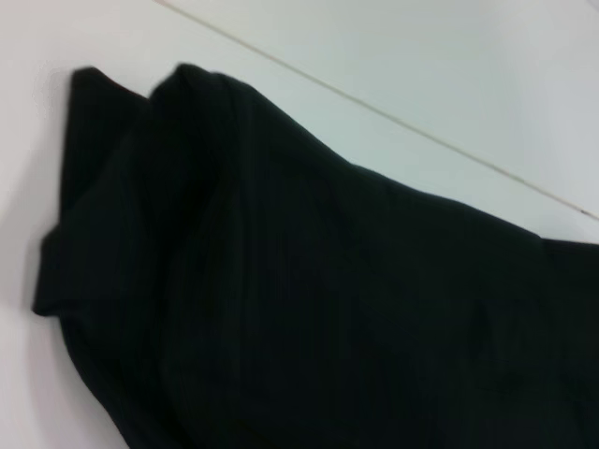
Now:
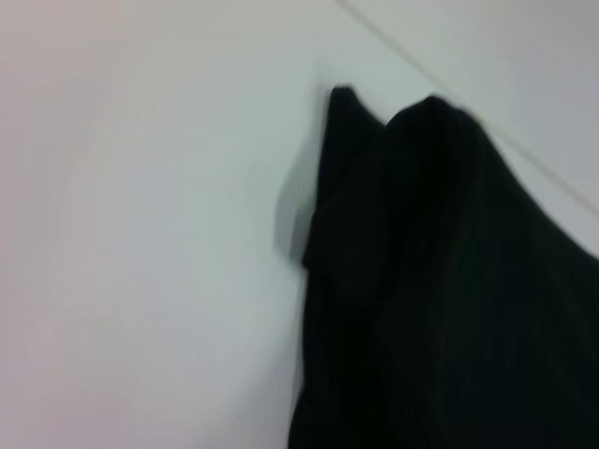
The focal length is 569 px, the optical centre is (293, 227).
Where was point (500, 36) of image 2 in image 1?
out of view
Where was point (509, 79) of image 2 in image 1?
[342, 18]
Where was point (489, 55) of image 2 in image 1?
out of view
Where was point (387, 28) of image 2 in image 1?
out of view
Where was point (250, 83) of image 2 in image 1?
out of view
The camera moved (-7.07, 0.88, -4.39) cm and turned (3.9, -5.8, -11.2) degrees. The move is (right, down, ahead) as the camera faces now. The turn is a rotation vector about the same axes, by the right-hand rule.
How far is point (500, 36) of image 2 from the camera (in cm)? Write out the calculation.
In image 1: out of view, so can't triangulate
Depth ≈ 49.8 cm
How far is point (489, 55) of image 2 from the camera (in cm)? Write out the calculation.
In image 1: out of view, so can't triangulate
Depth ≈ 46.4 cm
